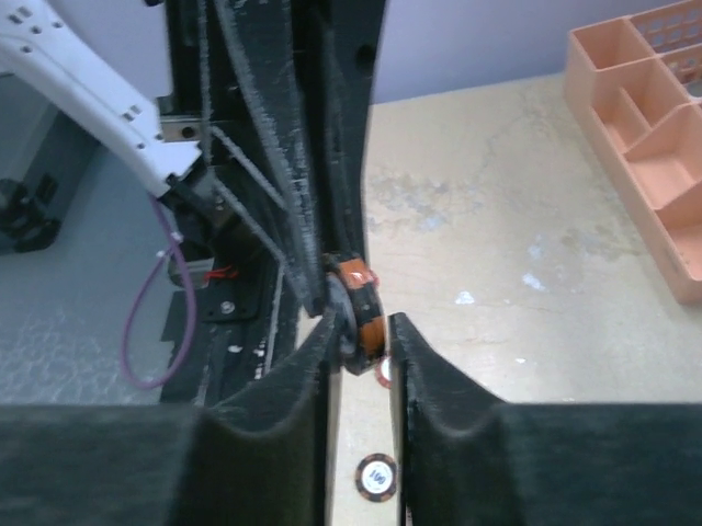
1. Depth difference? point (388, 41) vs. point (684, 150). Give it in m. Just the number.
0.191
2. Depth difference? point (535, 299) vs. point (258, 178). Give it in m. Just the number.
0.297
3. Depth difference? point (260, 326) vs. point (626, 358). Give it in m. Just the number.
0.118
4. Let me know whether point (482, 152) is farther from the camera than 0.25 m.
Yep.
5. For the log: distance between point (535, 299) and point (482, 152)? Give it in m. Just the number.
0.217
